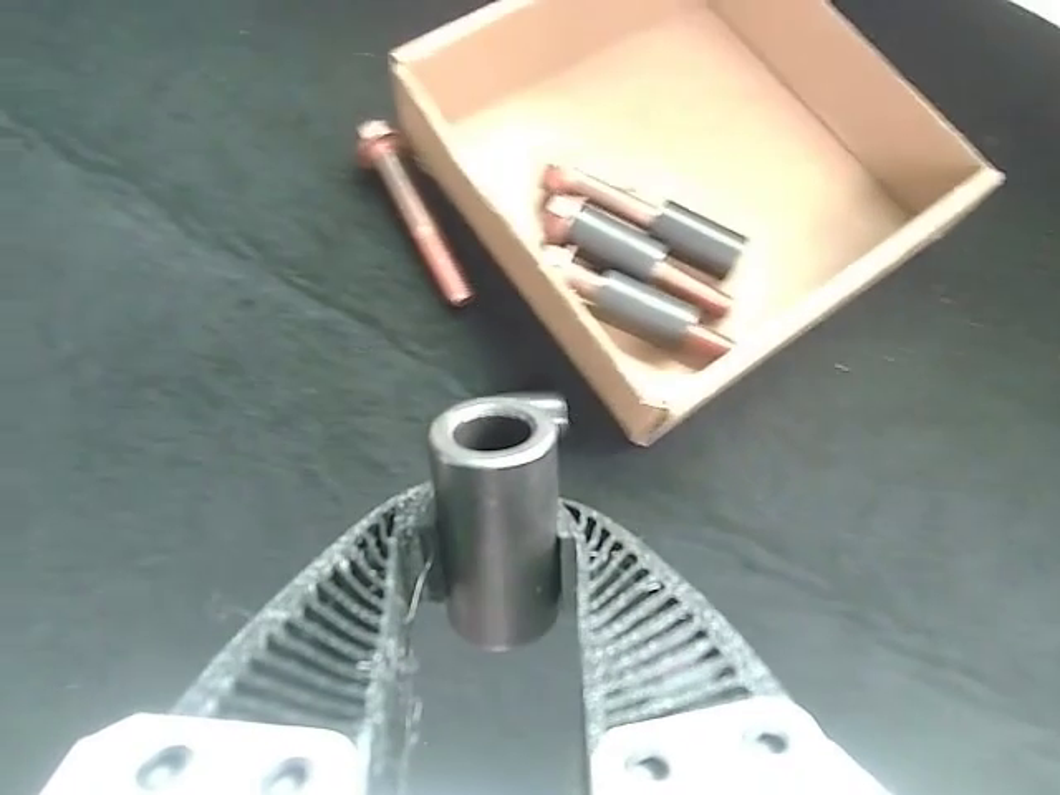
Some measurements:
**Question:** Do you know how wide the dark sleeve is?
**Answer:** 2.0 centimetres

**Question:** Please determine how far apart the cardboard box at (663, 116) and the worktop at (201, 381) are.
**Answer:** 22.4 centimetres

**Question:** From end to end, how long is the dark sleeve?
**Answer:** 4.3 centimetres

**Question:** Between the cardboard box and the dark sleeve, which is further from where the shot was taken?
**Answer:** the cardboard box

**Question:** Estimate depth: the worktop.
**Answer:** 27.8 centimetres

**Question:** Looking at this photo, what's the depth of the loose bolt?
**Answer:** 29.9 centimetres

